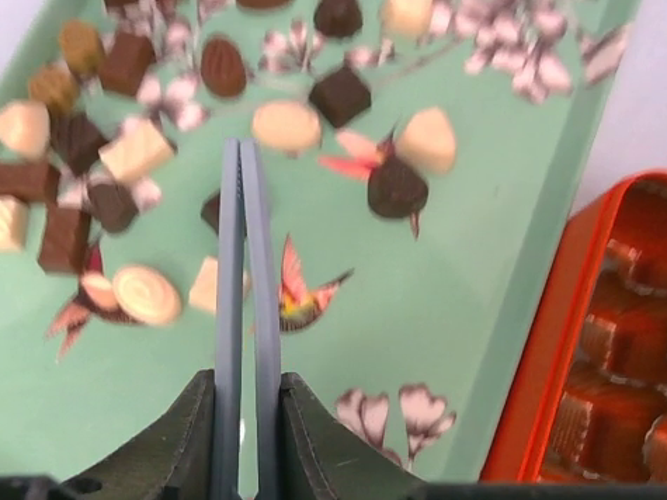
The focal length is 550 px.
[INFO] the chocolate at (x=339, y=96)_width: 2.7 cm.
[INFO] depth reading for the chocolate at (x=339, y=96): 29.3 cm.
